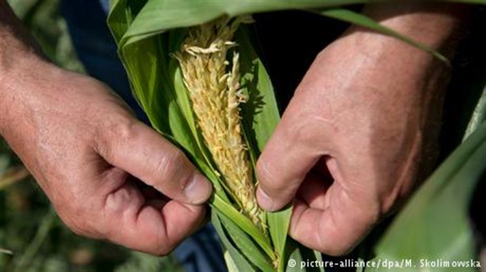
**Would you mind estimating how wide the corn cob is in cm?**
2.7

**Give an estimate of the overall length of the corn cob. Answer in cm.**
11.5

